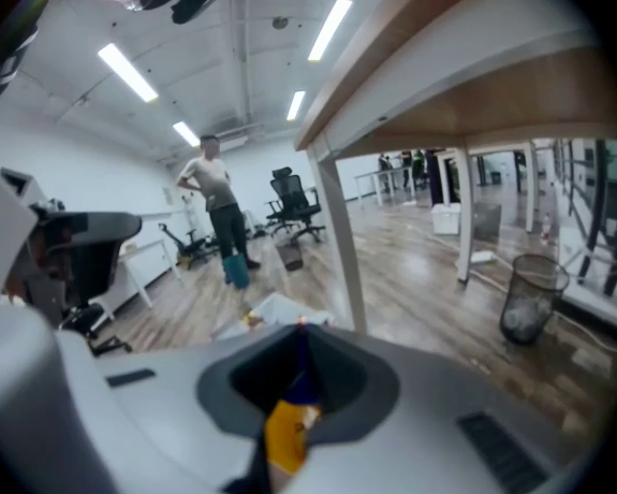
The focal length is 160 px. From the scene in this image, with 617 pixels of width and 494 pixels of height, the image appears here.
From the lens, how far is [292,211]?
239.4 centimetres

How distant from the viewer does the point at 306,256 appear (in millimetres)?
1742

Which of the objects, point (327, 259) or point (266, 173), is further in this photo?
point (266, 173)

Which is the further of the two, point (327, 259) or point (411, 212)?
point (411, 212)

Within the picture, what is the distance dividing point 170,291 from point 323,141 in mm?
2681

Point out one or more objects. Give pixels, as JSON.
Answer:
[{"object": "bag", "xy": [280, 433]}]

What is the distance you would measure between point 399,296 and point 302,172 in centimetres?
508.7

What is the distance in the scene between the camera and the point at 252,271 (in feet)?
5.806

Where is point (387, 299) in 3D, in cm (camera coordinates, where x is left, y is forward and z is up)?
(-42.0, 78.5, -27.4)

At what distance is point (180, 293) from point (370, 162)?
22.008ft

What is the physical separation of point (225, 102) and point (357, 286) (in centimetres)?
473.7

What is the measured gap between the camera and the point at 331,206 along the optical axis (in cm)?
37.0

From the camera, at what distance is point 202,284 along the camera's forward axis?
5.932 feet

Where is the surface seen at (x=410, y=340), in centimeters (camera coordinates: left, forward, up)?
(-40.0, 52.1, -36.5)

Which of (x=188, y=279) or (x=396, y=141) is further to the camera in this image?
(x=188, y=279)

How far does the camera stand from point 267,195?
16.044 ft

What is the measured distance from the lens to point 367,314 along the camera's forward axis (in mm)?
736

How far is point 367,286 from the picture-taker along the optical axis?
3.090ft
